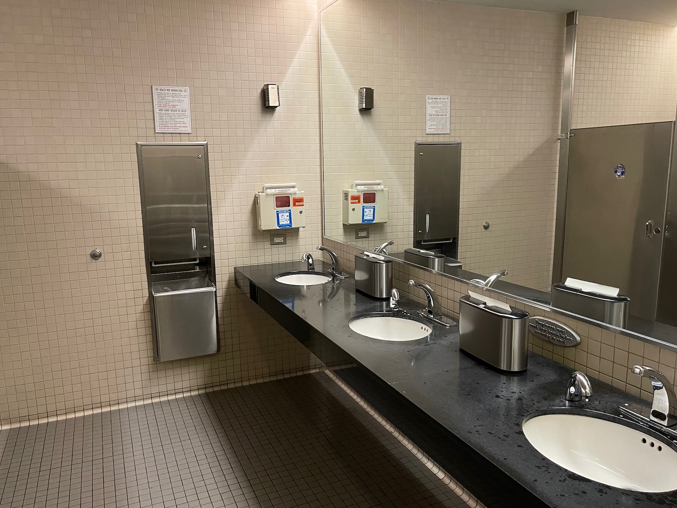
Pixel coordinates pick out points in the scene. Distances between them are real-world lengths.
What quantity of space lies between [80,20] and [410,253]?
2.15m

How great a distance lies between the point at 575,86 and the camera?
1.59 m

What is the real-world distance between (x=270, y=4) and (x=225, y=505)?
9.18 ft

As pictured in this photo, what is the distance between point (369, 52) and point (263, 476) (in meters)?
2.30

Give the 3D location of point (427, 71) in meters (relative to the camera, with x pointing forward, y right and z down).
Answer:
(2.42, 0.41, -0.84)

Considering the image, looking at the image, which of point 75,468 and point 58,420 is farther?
point 58,420

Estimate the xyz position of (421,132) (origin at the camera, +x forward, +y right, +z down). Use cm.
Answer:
(247, 39, -57)

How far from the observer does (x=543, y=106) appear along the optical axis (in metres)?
1.70

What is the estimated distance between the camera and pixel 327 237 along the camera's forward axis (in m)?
3.56

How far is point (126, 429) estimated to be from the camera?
2966mm

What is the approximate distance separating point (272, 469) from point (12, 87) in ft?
7.77

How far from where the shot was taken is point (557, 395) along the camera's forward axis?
151 cm

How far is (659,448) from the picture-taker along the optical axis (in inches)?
49.3

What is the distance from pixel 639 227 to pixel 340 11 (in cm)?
234

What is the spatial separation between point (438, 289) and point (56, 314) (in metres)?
2.18

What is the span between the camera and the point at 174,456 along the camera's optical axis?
2.67 m

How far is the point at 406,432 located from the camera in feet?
5.49

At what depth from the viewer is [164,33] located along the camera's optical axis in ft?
9.84

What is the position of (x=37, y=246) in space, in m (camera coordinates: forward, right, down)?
(2.92, -1.67, -0.04)

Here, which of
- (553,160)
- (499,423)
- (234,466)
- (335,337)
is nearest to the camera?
(499,423)

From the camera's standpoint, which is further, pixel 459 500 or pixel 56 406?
pixel 56 406

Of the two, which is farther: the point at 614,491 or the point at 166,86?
the point at 166,86

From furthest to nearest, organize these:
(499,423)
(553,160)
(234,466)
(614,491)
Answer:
1. (234,466)
2. (553,160)
3. (499,423)
4. (614,491)
